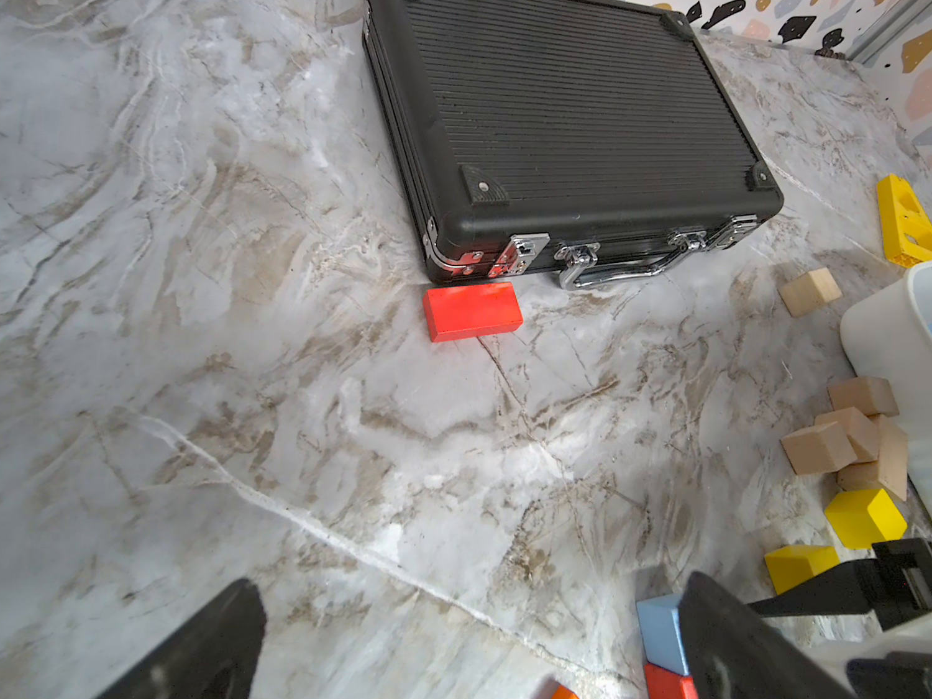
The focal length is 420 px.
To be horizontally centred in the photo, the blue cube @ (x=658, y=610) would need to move left.
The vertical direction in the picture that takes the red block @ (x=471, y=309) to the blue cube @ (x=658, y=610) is down.
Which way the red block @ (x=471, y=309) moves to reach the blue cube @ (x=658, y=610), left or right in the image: right.
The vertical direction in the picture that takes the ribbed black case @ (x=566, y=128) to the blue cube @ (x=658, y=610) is down.
